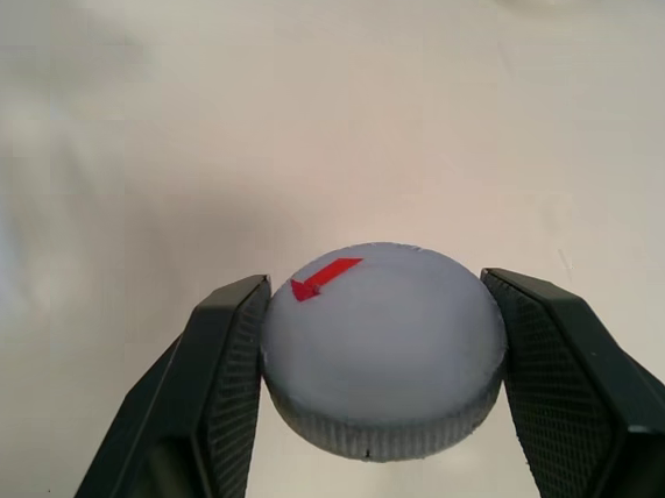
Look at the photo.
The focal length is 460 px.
Operator: Distance of the lid located at (x=382, y=348) from the lens?
[A] 172 millimetres
[B] 374 millimetres
[C] 79 millimetres
Robot: C
Operator: Does the spot at pixel (x=231, y=450) sit beyond the 120 millimetres mark from the camera?
[A] No
[B] Yes
Robot: A
Operator: Less than 220 millimetres from the camera: is that where the spot at pixel (x=409, y=272) is?
[A] Yes
[B] No
Robot: A
Operator: Work out how far the spot at pixel (x=655, y=383) is from the camera's viewpoint.
[A] 203 millimetres
[B] 369 millimetres
[C] 62 millimetres
[D] 112 millimetres
Robot: C
Operator: In this picture, how far from the camera is the spot at pixel (x=540, y=370)?
[A] 22 millimetres
[B] 40 millimetres
[C] 134 millimetres
[D] 73 millimetres
Robot: D
Operator: Guess how far the spot at pixel (x=375, y=436) is from the lens.
[A] 72 millimetres
[B] 307 millimetres
[C] 35 millimetres
[D] 149 millimetres
Robot: A
Operator: depth check: the spot at pixel (x=430, y=396) beyond the spot at pixel (x=66, y=180)?
[A] Yes
[B] No
Robot: B
Operator: How far apart are the lid located at (x=382, y=348) and the spot at pixel (x=375, y=436) in real space, point to point? No need to be exact.
Robot: 14 millimetres
